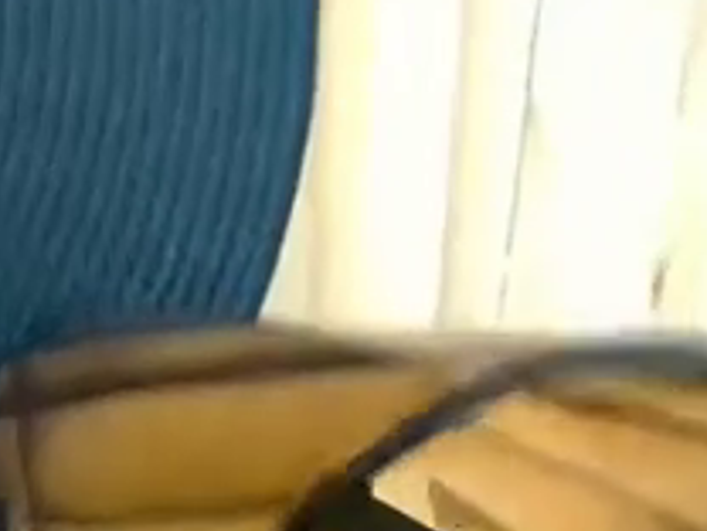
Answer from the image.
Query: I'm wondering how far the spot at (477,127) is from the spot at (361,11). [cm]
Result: It's about 4.2 centimetres.
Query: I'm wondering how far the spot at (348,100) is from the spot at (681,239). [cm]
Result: It's about 10.6 centimetres.
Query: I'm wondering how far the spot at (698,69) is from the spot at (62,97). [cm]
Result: It's about 17.2 centimetres.
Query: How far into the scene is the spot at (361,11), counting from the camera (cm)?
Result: Maybe 26.5 centimetres.
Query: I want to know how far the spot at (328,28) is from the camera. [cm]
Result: The depth is 26.1 centimetres.
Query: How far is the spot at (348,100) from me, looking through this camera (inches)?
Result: It's 10.4 inches away.
